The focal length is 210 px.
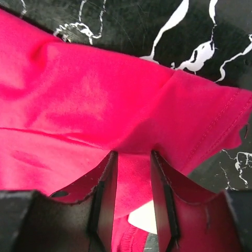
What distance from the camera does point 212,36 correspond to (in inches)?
4.84

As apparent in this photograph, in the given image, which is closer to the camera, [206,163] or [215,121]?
[215,121]

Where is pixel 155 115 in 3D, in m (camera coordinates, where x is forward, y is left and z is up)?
(0.135, -0.019, 0.007)

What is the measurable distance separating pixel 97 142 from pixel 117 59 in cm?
5.8

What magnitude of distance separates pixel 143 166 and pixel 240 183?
81 mm

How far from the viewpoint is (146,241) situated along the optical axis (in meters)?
0.199

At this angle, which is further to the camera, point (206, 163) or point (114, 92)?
point (206, 163)

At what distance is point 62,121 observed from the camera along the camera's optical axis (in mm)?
148

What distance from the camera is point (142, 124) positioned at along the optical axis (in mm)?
138

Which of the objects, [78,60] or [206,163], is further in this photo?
[206,163]

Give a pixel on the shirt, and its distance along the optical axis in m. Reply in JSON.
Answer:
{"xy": [97, 105], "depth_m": 0.140}

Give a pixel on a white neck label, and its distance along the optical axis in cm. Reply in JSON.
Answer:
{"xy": [142, 217], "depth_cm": 16.5}

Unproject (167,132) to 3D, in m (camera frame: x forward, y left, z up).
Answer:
(0.139, -0.028, -0.004)

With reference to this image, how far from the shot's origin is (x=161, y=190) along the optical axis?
85 mm

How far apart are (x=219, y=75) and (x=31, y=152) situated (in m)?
0.147

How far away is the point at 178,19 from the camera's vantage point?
122 millimetres

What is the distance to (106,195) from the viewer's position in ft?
0.293

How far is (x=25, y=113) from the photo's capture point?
149 mm
